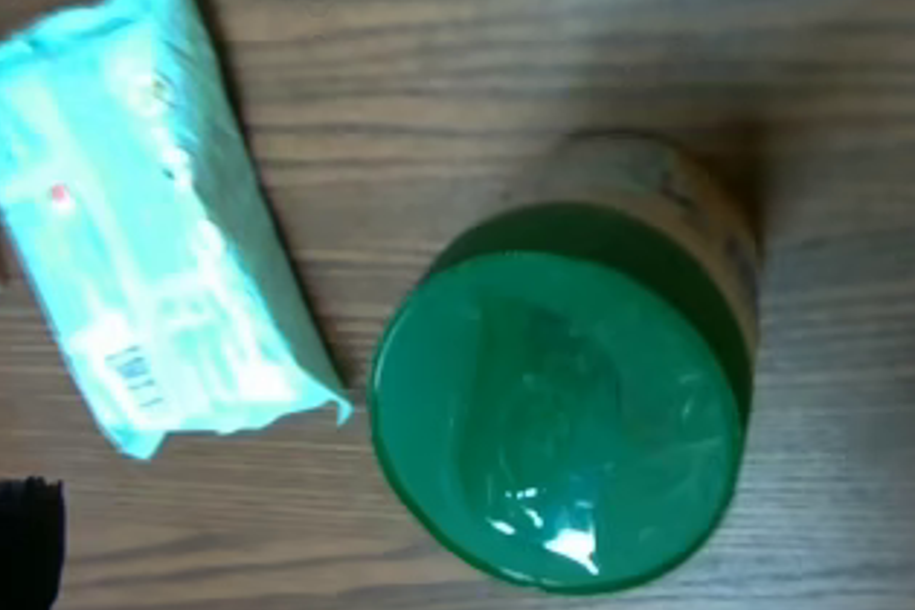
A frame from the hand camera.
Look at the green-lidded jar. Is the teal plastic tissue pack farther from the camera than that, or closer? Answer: farther
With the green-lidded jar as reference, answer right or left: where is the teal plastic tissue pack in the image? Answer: left
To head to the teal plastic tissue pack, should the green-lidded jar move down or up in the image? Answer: up
